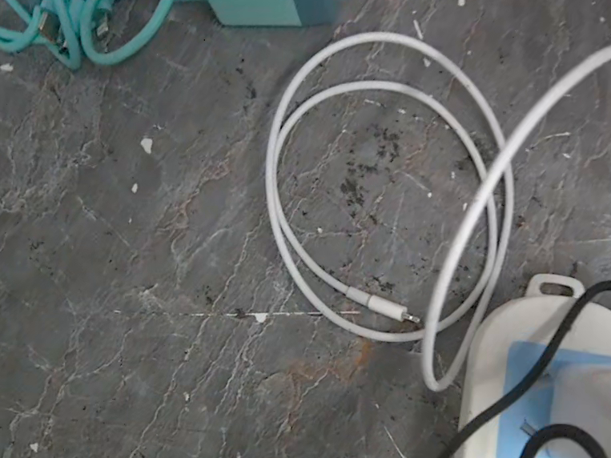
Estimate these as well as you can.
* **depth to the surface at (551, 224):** 18 centimeters
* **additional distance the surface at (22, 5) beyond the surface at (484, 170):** 6 centimeters
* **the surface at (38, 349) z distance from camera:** 21 centimeters
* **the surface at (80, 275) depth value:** 22 centimeters
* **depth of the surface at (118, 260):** 22 centimeters
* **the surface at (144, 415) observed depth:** 20 centimeters
